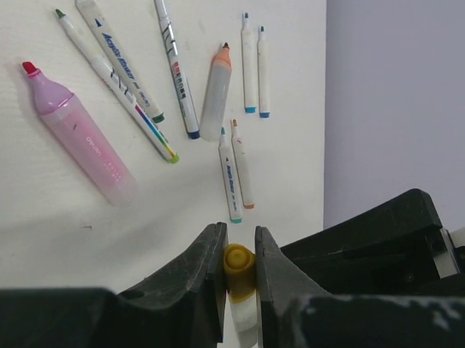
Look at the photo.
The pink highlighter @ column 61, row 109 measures 0.9in across.
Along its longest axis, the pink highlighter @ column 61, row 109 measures 3.9in.
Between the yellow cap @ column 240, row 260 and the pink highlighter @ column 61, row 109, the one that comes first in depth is the yellow cap.
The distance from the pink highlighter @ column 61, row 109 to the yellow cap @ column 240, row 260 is 5.4in.
